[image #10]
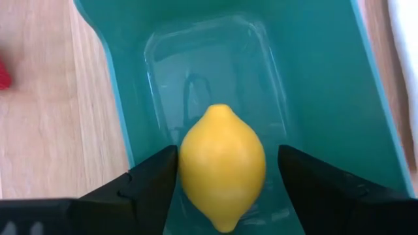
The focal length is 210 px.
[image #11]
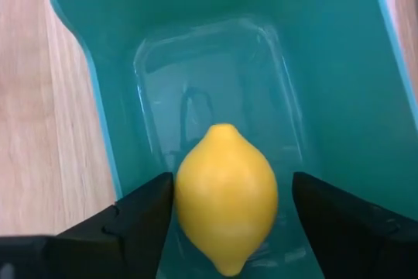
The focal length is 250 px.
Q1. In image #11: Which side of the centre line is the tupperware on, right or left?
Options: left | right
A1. right

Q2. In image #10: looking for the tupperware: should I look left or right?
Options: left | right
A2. right

